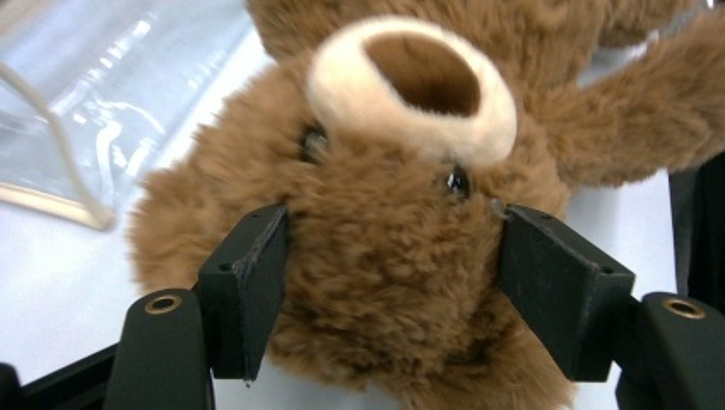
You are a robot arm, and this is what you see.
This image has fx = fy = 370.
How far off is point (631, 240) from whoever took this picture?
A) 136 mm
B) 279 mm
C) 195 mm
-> C)
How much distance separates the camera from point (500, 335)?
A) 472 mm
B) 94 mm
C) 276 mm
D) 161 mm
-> B)
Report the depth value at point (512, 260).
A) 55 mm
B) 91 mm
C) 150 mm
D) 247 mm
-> B)
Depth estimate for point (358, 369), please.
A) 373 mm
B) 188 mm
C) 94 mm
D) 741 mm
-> C)
